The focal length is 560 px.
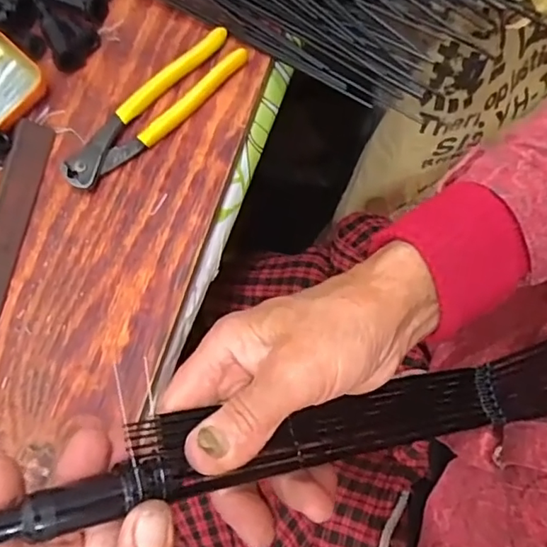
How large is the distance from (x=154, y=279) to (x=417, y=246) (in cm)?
21.1

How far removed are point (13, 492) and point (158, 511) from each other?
54 millimetres

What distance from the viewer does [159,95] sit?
437 mm

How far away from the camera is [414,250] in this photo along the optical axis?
0.263 meters

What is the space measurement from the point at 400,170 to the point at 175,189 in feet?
1.355

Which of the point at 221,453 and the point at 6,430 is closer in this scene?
the point at 221,453

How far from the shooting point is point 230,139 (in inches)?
16.87

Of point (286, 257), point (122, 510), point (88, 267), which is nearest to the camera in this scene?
point (122, 510)

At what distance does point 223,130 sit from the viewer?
43.1 cm

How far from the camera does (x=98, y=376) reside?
395mm

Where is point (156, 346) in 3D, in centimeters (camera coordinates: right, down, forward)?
(-8.2, 5.1, 39.4)

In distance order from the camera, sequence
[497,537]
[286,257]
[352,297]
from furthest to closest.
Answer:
[286,257], [497,537], [352,297]

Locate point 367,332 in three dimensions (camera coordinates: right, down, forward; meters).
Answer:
(0.040, 0.025, 0.242)

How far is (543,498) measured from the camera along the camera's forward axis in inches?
11.52

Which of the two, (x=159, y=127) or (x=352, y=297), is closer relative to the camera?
(x=352, y=297)

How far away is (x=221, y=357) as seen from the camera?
25.6cm

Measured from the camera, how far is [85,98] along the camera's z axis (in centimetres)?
44.8

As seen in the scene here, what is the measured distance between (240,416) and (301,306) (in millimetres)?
54

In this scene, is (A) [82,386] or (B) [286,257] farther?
(B) [286,257]

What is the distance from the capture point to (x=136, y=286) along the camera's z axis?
408 millimetres

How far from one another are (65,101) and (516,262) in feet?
1.189

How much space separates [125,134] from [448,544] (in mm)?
398

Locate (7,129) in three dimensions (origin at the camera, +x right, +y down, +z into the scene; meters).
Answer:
(-0.208, -0.113, 0.433)
